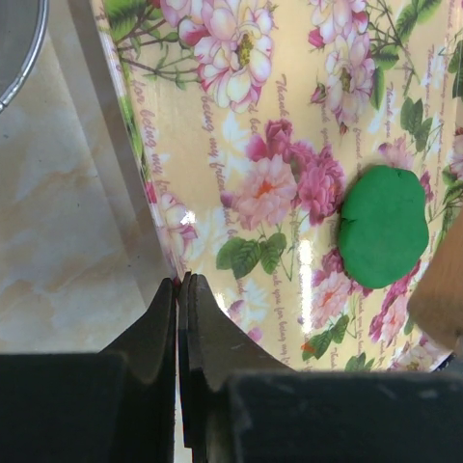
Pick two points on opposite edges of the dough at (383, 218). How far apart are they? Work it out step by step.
Real size ≈ 6.4 cm
Endpoints: (383, 166), (383, 286)
Size in the image = 286 - 166 = 120 px
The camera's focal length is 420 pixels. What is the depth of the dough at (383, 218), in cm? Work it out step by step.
Distance from the camera = focal length × real size / size in the image = 420 × 6.4 / 120 = 22.4 cm
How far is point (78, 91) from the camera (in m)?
0.121
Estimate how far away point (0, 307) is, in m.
0.128
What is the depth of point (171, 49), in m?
0.131
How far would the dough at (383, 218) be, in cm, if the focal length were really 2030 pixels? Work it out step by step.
Distance from the camera = focal length × real size / size in the image = 2030 × 6.4 / 120 = 108.3 cm
